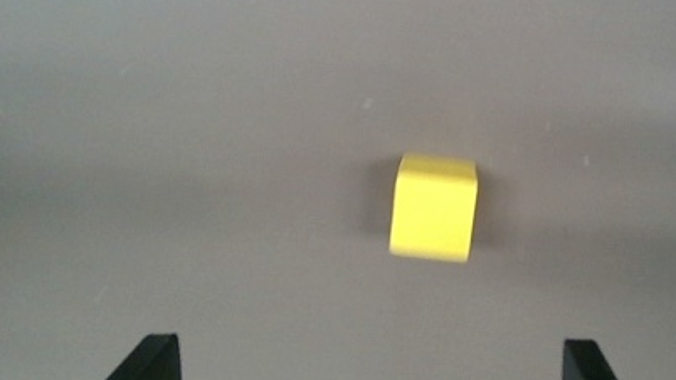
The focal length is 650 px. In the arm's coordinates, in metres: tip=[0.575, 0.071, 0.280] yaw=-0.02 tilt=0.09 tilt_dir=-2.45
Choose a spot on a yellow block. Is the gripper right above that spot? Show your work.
Yellow block: pixel (434, 187)
Where the gripper would land: (428, 135)
Error right in the image: about 0.005 m
Error up in the image: about -0.024 m
Image right, in the arm's axes = (cos(yaw), sin(yaw)) = (cos(-0.02), sin(-0.02)) = (1.000, -0.020)
Image up, in the arm's axes = (-sin(yaw), cos(yaw)) = (0.020, 1.000)
Move = error right * image right + error up * image up = 0.005 * (1.000, -0.020) + (-0.024) * (0.020, 1.000) = (0.005, -0.024) m
New position = tip + move = (0.575, 0.071) + (0.005, -0.024) = (0.580, 0.047) m
Distance to move = sqrt(0.005^2 + (-0.024)^2) = 0.025 m
Lined up (within 0.02 m)? 0.025 >= 0.02, so no
